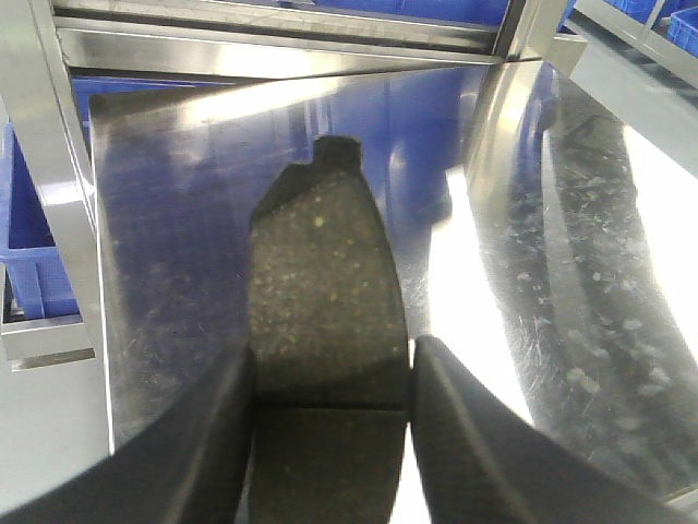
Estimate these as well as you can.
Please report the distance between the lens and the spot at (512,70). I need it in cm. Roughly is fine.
Roughly 74 centimetres.

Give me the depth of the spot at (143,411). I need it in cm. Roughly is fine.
Approximately 33 centimetres.

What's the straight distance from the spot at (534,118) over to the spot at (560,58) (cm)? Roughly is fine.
Approximately 27 centimetres.

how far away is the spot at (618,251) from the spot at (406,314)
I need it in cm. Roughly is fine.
I'd say 23 centimetres.

